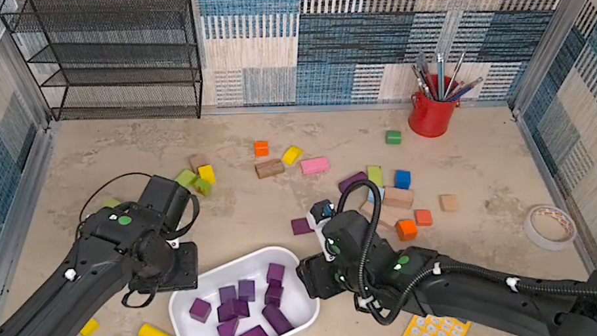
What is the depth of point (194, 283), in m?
0.725
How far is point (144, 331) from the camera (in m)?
0.866
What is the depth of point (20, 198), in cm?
114.0
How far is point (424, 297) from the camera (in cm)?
60.4
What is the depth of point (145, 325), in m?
0.880
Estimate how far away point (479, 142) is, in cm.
115.8
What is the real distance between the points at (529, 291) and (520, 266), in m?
0.506
